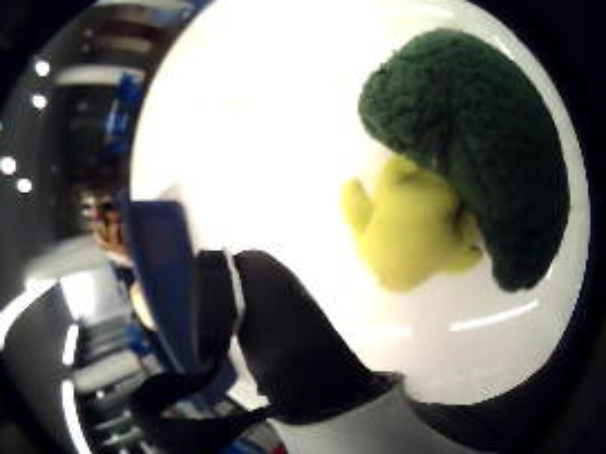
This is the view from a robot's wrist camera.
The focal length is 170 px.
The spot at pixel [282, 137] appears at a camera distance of 15 cm.
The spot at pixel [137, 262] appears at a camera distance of 15 cm.
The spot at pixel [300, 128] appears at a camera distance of 14 cm.
